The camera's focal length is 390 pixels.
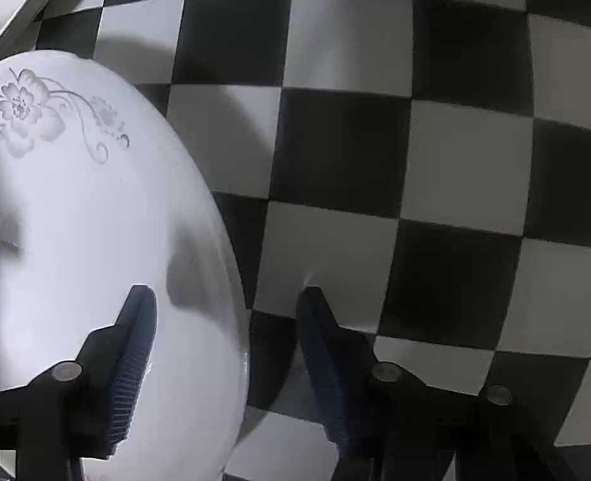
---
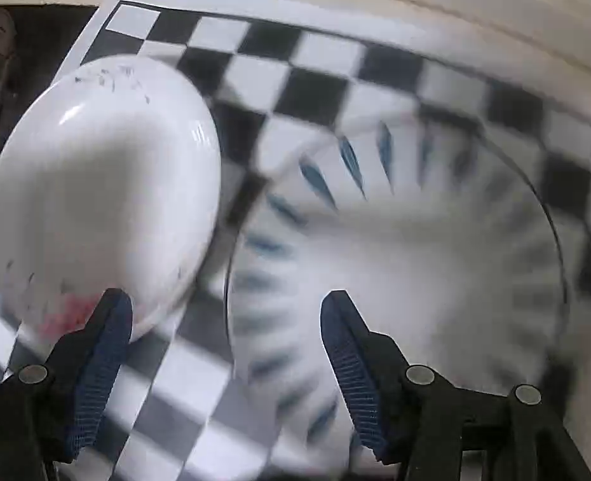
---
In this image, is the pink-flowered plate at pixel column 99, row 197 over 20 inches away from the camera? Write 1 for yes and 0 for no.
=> 0
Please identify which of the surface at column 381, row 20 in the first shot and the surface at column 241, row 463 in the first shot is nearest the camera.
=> the surface at column 381, row 20 in the first shot
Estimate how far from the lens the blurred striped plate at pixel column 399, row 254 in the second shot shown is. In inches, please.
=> 8.4 inches
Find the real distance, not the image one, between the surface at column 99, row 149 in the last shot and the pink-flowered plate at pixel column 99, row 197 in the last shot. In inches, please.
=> 1.5 inches
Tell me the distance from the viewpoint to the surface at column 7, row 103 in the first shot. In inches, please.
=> 4.9 inches
